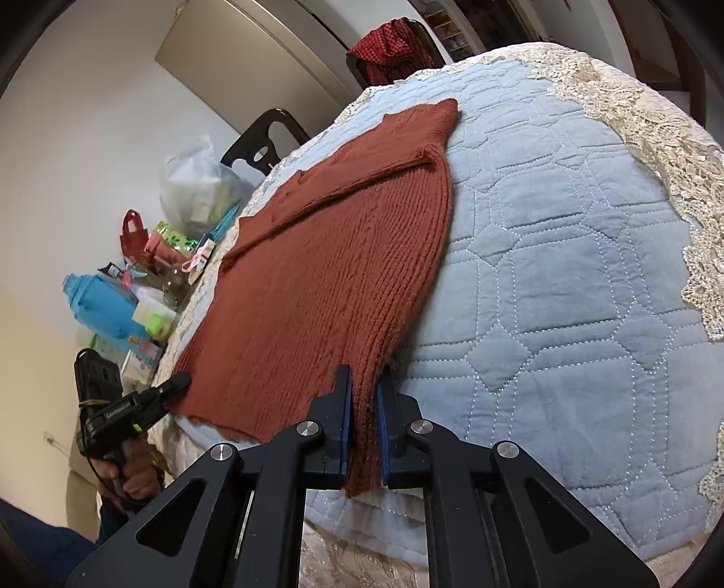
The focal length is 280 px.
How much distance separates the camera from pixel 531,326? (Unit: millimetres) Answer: 95 mm
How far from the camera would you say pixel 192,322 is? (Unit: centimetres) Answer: 39.7 cm
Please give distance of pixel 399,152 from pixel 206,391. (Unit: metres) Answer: 0.281 m
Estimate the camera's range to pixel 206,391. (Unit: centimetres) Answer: 22.7 cm
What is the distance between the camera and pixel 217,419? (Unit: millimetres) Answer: 190 mm
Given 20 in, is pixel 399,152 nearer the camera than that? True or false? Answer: True
